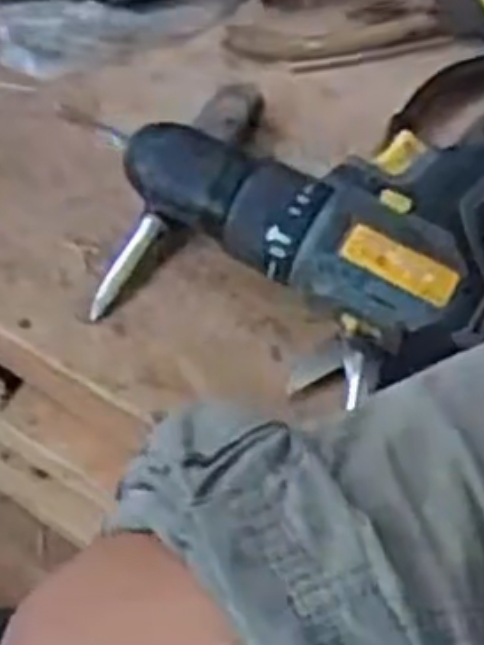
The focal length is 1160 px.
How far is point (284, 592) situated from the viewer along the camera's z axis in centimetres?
39.2

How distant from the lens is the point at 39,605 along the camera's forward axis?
40.6 cm

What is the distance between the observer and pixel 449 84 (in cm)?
60.7

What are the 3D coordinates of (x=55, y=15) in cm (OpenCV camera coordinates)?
(-9.7, -16.0, 61.4)

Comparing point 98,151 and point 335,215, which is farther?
point 98,151

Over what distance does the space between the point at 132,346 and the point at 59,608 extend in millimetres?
172

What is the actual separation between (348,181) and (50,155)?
16.5 centimetres

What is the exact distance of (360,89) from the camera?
0.621m

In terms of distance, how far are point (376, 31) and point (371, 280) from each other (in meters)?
0.179

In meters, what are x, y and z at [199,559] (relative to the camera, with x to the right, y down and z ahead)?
(-0.015, 0.082, 0.398)

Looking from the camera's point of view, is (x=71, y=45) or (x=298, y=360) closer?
(x=298, y=360)

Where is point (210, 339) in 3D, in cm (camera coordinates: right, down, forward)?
(-1.5, 0.8, 55.5)

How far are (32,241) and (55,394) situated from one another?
8.5 cm

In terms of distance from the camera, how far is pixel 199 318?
1.835 feet

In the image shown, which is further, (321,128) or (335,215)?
(321,128)

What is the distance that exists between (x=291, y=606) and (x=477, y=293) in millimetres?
177

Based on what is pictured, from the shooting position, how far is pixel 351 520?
0.400 meters

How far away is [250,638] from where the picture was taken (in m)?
0.385

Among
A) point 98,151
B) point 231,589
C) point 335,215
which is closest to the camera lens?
point 231,589

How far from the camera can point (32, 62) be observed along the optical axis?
0.617 metres

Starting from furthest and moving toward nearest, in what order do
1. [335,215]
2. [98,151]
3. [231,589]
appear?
[98,151] → [335,215] → [231,589]

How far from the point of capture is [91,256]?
0.573 metres

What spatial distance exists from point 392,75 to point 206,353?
18.8 centimetres
